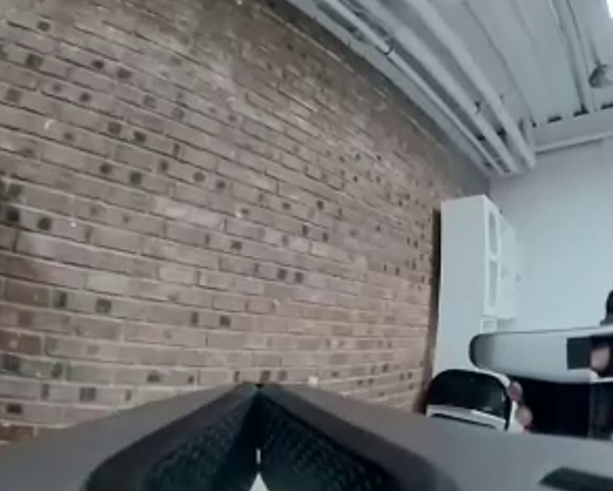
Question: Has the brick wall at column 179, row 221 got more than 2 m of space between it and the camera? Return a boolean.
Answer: false

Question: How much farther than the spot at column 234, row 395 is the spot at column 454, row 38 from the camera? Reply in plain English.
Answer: How much farther the spot at column 454, row 38 is than the spot at column 234, row 395 from the camera: 1.294 m.

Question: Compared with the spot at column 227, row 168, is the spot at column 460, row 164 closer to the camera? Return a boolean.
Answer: false

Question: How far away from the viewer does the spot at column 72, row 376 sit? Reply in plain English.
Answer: The spot at column 72, row 376 lies at roughly 0.623 m from the camera.

